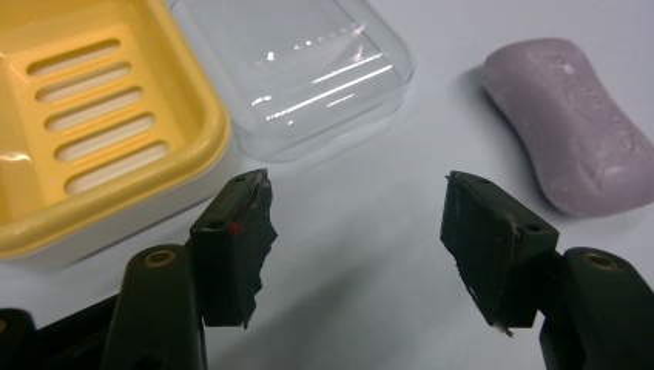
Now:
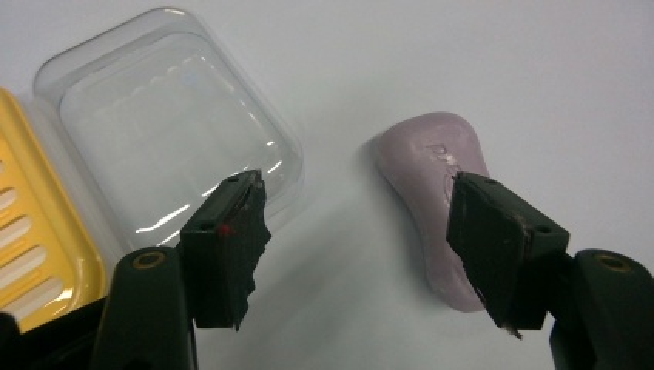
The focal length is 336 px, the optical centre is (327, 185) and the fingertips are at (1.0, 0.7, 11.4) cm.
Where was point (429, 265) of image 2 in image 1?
[542, 170]
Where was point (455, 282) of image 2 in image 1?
[581, 178]
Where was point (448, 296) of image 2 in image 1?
[570, 195]
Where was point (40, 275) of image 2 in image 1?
[148, 137]
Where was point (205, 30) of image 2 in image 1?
out of view
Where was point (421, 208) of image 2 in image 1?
[529, 119]
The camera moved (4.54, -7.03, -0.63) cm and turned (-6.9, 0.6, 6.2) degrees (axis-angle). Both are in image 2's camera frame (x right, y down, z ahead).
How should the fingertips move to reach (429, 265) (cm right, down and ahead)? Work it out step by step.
In image 1: (542, 170)
Lens distortion: small
Without the rotation = (542, 170) rotated by (6.9, -0.6, -6.2) degrees = (536, 106)
Shift in y = 106 - 265 = -159 px
Pixels from centre = 106 - 185 = -79 px
Depth = (focal length · move down - pixels from centre · move ahead) / shift = (336 · (-7.03) - (-79) · (-0.63)) / (-159) = (-2362.08 - 49.77) / (-159) = -2411.85 / (-159) = 15.2 cm
Right of the camera = (x - centre x) · depth / focal length = (429 - 327) · 15.2 / 336 = 4.6 cm
Down from the camera = (y - centre y) · depth / focal length = (265 - 185) · 15.2 / 336 = 3.6 cm
Offset = (right, down, depth) - fingertips = (4.6, 3.6, 15.2) - (1.0, 0.7, 11.4) = (3.6, 2.9, 3.8) cm
Between the fingers? no
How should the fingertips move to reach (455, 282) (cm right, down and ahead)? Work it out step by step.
In image 1: (581, 178)
Lens distortion: small
Without the rotation = (581, 178) rotated by (6.9, -0.6, -6.2) degrees = (575, 110)
Shift in y = 110 - 282 = -172 px
Pixels from centre = 110 - 185 = -75 px
Depth = (focal length · move down - pixels from centre · move ahead) / shift = (336 · (-7.03) - (-75) · (-0.63)) / (-172) = (-2362.08 - 47.25) / (-172) = -2409.33 / (-172) = 14.0 cm
Right of the camera = (x - centre x) · depth / focal length = (455 - 327) · 14.0 / 336 = 5.3 cm
Down from the camera = (y - centre y) · depth / focal length = (282 - 185) · 14.0 / 336 = 4.0 cm
Offset = (right, down, depth) - fingertips = (5.3, 4.0, 14.0) - (1.0, 0.7, 11.4) = (4.3, 3.3, 2.6) cm
Between the fingers? no
